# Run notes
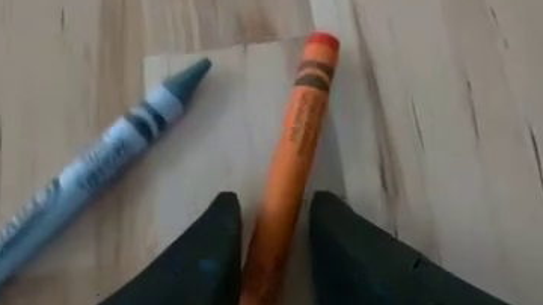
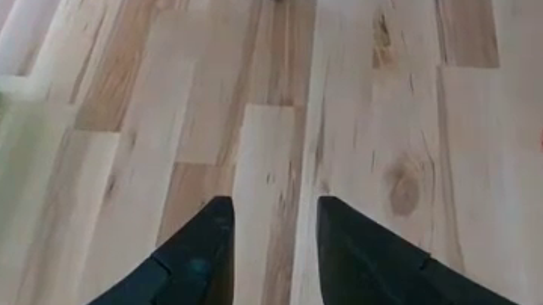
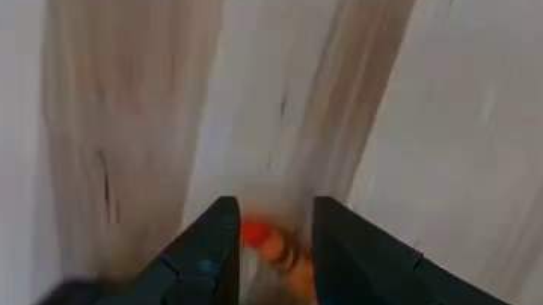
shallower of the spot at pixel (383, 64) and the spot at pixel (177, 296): The spot at pixel (177, 296)
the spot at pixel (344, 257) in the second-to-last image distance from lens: 8.5cm
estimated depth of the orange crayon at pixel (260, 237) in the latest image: 13.8cm
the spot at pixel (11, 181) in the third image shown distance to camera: 13.6cm
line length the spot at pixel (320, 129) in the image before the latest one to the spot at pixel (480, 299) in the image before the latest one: 27.8cm
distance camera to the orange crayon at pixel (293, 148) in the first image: 8.5cm
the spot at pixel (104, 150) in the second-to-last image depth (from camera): 34.2cm
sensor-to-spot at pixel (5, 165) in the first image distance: 9.0cm
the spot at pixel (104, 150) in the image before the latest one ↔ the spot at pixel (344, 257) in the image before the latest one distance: 29.0cm
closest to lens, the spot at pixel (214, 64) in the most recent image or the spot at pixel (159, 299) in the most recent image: The spot at pixel (159, 299) in the most recent image
